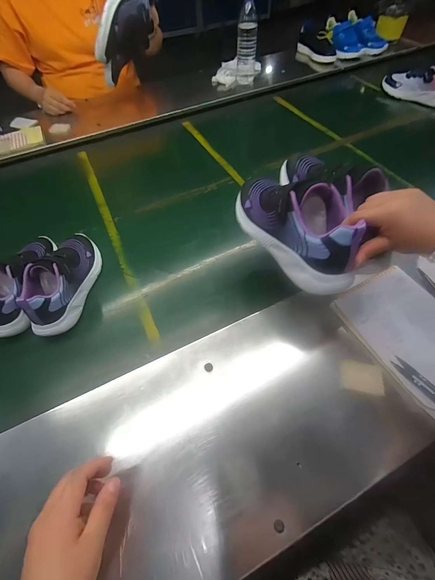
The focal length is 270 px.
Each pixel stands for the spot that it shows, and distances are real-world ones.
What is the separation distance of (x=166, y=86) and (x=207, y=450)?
123.6cm

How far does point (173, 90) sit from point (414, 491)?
1400 mm

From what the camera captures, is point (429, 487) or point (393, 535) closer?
point (393, 535)

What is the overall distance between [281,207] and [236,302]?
0.198 metres

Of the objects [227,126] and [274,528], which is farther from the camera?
[227,126]

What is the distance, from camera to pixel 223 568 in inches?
11.15

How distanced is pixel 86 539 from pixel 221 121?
3.759ft

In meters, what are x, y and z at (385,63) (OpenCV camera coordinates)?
(0.575, -0.779, 0.911)

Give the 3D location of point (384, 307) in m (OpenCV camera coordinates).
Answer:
(0.269, 0.028, 0.428)

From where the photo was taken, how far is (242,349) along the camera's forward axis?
411 mm

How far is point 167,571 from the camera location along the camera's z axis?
11.26 inches

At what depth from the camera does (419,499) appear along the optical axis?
1.597 ft

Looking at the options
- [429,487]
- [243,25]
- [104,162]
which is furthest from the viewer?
[104,162]

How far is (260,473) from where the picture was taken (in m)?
0.329

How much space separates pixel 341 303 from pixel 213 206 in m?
0.426

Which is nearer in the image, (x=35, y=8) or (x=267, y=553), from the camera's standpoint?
(x=267, y=553)

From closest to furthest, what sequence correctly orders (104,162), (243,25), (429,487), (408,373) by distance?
(408,373), (429,487), (243,25), (104,162)

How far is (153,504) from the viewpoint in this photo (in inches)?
12.56

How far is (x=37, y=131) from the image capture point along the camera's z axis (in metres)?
0.789

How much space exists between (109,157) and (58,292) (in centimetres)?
74.1

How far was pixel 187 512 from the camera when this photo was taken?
312 millimetres

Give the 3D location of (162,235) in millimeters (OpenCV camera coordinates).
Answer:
(-150, -151, 730)

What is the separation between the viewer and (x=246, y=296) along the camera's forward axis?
50.4 centimetres
